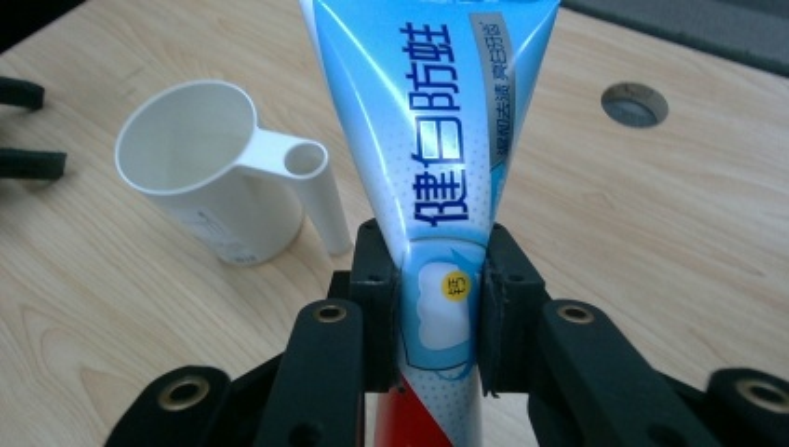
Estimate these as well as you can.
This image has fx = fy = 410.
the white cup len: 14.3 centimetres
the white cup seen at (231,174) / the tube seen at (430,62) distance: 14.1 centimetres
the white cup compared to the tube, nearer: the tube
